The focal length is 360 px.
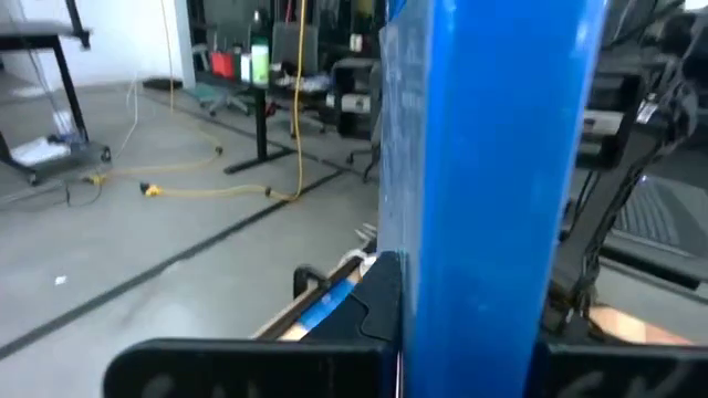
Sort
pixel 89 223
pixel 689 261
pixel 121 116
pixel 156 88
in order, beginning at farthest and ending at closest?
pixel 156 88 → pixel 121 116 → pixel 89 223 → pixel 689 261

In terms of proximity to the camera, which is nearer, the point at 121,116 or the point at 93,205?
the point at 93,205

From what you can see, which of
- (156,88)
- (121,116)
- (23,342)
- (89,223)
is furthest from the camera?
(156,88)

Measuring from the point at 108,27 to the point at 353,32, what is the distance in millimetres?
2706

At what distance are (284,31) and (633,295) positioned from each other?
3.471 metres

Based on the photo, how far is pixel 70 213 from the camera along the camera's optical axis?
7.643 ft

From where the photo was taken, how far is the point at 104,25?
389.1cm

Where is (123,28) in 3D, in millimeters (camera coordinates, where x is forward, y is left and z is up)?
(3999, 2641, 1974)

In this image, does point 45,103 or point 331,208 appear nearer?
point 331,208

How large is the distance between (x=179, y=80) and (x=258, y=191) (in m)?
2.695

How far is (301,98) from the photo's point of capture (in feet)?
7.731

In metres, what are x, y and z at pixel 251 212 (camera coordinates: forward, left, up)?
(2.595, 0.765, -0.072)

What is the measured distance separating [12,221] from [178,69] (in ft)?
9.534

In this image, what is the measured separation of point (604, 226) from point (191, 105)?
494.0cm

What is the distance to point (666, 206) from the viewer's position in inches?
39.33

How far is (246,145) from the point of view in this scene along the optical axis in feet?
12.022

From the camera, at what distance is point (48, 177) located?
264.1 centimetres

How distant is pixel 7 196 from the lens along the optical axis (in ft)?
7.930

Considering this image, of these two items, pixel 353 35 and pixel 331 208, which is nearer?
pixel 331 208

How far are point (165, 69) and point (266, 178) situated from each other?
262.2 centimetres

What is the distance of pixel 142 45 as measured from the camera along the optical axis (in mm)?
4196

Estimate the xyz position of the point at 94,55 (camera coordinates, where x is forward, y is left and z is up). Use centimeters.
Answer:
(396.6, 294.2, 164.9)

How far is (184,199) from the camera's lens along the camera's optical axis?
8.670 feet
